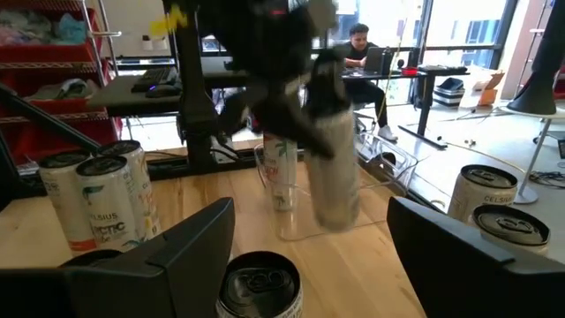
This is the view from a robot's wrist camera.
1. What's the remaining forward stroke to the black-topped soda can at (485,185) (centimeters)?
17.7
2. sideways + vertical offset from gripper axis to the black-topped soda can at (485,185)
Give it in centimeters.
right: 19.8 / down: 7.6
